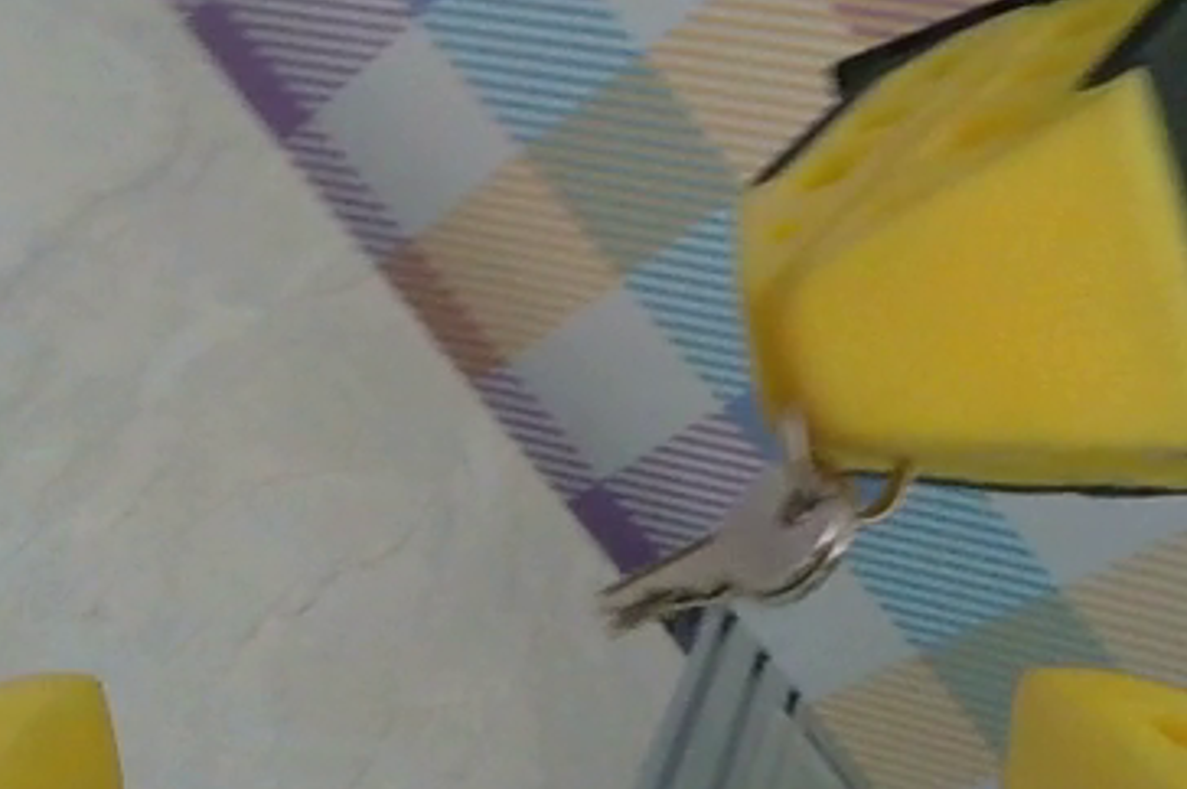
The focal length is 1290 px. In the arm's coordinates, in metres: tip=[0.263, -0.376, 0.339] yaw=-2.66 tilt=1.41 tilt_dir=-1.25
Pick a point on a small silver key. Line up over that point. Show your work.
Small silver key: at (748, 555)
Spot straight below the gripper: below the picture
Gap right in the picture ≈ 0.016 m
Gap up in the picture ≈ 0.021 m
Picture right, in the arm's axes = (cos(yaw), sin(yaw)) = (cos(-2.66), sin(-2.66)) = (-0.886, -0.463)
Picture up, in the arm's axes = (-sin(yaw), cos(yaw)) = (0.463, -0.886)
Move = gap right × picture right + gap up × picture up = 0.016 × (-0.886, -0.463) + 0.021 × (0.463, -0.886) = (-0.004, -0.026) m
New position = tip + move = (0.263, -0.376) + (-0.004, -0.026) = (0.259, -0.402) m
Length of the move = √((-0.004)² + (-0.026)²) = 0.026 m
Lined up before the move (within 0.02 m)? 0.026 ≥ 0.02, so no
